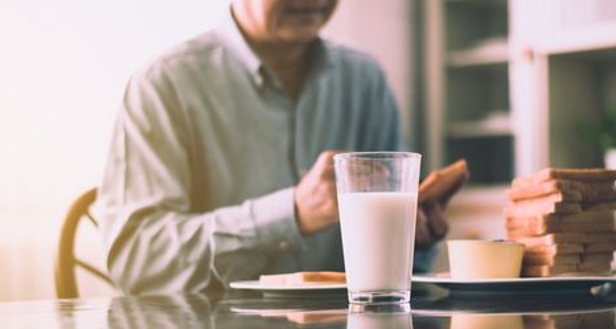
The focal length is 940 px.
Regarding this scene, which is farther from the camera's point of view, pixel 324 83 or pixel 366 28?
pixel 366 28

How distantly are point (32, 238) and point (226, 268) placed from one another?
1102 mm

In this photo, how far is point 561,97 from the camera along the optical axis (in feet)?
11.8

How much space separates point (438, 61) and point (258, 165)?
2033 millimetres

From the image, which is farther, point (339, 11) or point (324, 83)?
point (339, 11)

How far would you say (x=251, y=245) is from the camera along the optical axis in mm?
1557

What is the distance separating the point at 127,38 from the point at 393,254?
1.89 meters

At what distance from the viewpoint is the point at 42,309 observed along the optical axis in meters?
0.94

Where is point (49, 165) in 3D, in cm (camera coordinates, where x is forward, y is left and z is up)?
(250, 68, 0)

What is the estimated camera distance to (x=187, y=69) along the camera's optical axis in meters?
2.04

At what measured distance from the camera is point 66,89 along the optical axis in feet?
8.21

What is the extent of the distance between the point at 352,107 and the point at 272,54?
0.75 ft

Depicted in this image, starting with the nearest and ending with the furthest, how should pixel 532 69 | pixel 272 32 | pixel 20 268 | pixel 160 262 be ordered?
pixel 160 262 < pixel 272 32 < pixel 20 268 < pixel 532 69

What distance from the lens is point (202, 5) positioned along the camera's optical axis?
275 cm

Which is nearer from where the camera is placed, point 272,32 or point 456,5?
point 272,32

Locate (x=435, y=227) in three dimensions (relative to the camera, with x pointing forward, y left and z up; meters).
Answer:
(1.50, -0.21, -0.10)

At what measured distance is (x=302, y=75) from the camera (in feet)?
7.09

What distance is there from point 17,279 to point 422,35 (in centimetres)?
215

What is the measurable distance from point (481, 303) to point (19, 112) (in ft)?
5.78

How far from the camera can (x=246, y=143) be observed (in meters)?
2.03

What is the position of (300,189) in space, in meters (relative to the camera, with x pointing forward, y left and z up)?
(1.49, 0.01, -0.04)

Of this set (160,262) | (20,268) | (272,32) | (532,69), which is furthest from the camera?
(532,69)

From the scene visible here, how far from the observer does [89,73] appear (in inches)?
100
